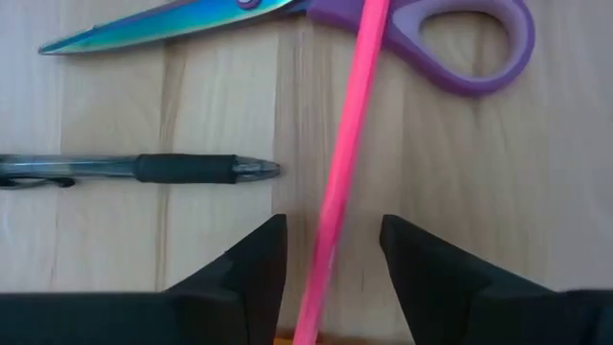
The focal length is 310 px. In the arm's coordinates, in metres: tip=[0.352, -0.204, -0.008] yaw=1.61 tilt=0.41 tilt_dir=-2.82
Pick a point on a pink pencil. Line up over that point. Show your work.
Pink pencil: at (345, 163)
Spot straight below the gripper: (337, 229)
Error right in the picture: about 0.003 m
Error up in the picture: about 0.022 m
Picture right, in the arm's axes = (cos(yaw), sin(yaw)) = (cos(1.61), sin(1.61)) = (-0.039, 0.999)
Picture up, in the arm's axes = (-sin(yaw), cos(yaw)) = (-0.999, -0.039)
Move = error right * picture right + error up * picture up = 0.003 * (-0.039, 0.999) + 0.022 * (-0.999, -0.039) = (-0.022, 0.002) m
Target = tip + move = (0.352, -0.204) + (-0.022, 0.002) = (0.330, -0.202) m
Distance to move = sqrt((-0.022)^2 + 0.002^2) = 0.022 m
Lined up before moving (within 0.02 m)? 0.022 >= 0.02, so no
